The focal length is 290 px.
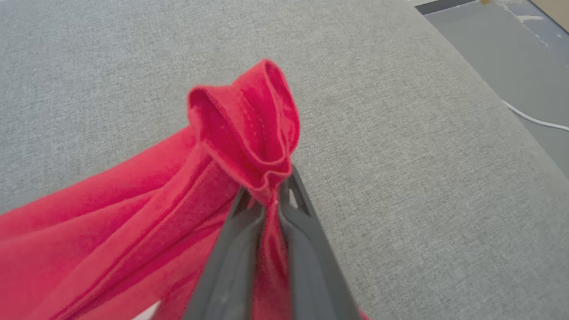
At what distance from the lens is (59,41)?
219 millimetres

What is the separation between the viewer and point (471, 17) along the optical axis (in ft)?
2.64

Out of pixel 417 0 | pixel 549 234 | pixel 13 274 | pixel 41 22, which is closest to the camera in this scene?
pixel 13 274

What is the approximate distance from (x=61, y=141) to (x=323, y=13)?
219 millimetres

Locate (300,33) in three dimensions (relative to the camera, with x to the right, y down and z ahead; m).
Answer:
(0.013, -0.102, 0.233)

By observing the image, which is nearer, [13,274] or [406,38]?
[13,274]

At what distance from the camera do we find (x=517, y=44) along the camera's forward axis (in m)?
0.75

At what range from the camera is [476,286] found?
155mm

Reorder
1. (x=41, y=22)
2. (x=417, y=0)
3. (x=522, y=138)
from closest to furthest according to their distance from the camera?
1. (x=522, y=138)
2. (x=41, y=22)
3. (x=417, y=0)

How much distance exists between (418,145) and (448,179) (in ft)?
0.09

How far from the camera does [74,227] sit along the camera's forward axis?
5.99 inches

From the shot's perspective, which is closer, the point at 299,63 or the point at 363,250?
the point at 363,250

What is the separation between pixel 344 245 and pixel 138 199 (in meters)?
0.12

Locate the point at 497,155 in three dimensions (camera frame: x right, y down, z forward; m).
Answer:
(0.146, -0.003, 0.197)

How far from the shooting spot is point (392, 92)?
21.3cm

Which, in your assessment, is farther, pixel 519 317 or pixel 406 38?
pixel 406 38

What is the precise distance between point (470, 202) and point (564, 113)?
0.71m

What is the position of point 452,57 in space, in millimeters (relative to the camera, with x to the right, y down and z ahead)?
(141, -87, 244)

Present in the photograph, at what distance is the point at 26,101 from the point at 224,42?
5.55 inches

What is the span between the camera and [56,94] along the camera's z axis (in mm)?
192

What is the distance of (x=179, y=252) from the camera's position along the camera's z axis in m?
0.14

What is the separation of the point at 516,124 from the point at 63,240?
12.07 inches

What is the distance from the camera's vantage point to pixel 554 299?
0.510 ft
